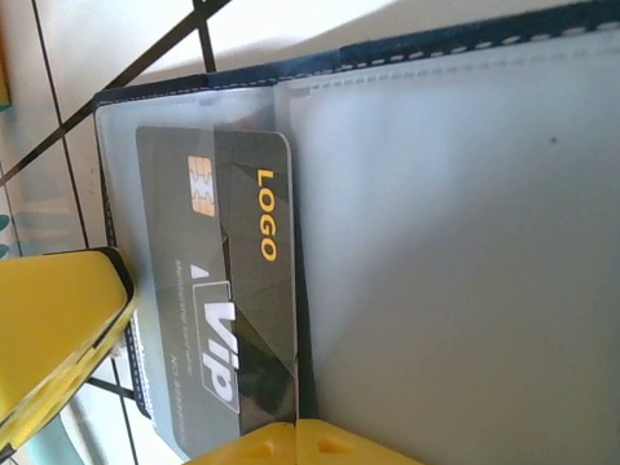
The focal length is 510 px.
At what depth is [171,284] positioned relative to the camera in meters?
0.120

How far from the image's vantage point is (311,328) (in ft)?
0.292

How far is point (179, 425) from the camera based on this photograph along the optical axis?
0.133 metres

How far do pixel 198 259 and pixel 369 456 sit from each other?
2.16 inches

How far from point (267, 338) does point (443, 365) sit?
0.117 ft

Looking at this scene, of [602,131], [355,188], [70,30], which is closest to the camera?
[602,131]

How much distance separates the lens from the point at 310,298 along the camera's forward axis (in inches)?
3.46

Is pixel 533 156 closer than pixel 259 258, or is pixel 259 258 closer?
pixel 533 156

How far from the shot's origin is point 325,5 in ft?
0.288

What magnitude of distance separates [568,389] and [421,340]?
2.0cm

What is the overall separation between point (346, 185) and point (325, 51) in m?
0.026

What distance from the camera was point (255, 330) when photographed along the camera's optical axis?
0.098 meters

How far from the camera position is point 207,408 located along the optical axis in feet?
0.384

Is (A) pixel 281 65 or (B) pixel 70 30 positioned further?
(B) pixel 70 30

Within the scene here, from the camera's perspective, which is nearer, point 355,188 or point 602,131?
point 602,131

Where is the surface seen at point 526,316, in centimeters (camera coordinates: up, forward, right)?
(-1.0, 6.4, 2.7)

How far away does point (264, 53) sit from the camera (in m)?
0.100

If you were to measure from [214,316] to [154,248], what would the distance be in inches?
1.11

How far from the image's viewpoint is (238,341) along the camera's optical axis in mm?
102

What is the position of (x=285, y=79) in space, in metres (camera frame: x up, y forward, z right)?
(0.026, 0.088, -0.004)

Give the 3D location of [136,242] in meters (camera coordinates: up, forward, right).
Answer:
(-0.003, 0.132, -0.046)

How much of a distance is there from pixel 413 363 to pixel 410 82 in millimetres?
40

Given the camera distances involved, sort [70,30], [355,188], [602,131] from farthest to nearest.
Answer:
[70,30] > [355,188] > [602,131]
